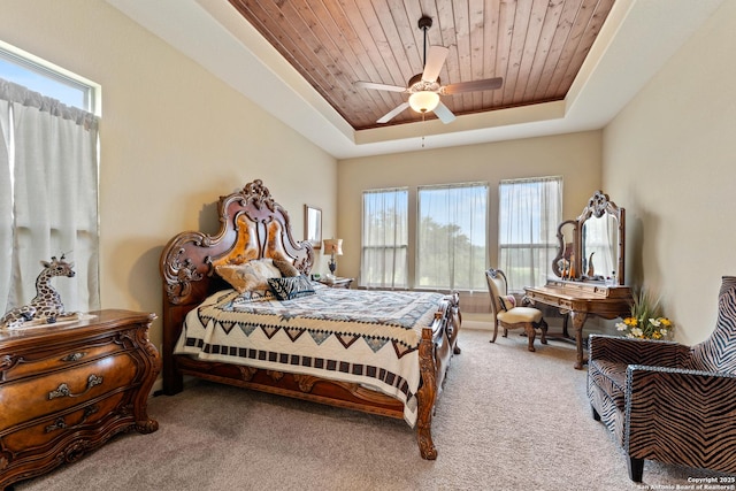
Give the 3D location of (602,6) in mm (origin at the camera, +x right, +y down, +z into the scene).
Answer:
(2039, -2084, 2717)

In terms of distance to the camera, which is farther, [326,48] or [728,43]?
[326,48]

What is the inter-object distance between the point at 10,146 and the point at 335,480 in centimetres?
280

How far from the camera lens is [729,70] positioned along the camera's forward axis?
228cm

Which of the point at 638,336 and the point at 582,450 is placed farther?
the point at 638,336

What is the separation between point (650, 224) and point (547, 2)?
8.26 ft

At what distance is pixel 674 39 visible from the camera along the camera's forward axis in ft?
8.94

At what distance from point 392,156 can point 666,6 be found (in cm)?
390

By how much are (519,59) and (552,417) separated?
11.8 feet

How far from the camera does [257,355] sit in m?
2.48

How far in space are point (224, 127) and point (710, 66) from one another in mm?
4470

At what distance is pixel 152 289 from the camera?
2.80m

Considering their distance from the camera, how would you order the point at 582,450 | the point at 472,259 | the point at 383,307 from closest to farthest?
the point at 582,450 < the point at 383,307 < the point at 472,259

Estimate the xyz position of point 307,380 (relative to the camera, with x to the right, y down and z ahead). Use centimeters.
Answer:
(-46, 102, 237)

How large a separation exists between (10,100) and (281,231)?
258cm

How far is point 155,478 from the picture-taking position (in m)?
1.72

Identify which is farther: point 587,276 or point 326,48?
point 587,276

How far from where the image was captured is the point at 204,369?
8.91 feet

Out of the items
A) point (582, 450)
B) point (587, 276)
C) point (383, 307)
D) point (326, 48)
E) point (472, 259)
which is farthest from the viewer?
point (472, 259)

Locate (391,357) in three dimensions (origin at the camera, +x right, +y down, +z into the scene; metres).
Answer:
(0.16, 0.74, 2.08)

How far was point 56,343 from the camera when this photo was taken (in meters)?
1.68

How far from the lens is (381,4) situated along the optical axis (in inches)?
106

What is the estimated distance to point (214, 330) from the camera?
2.64m
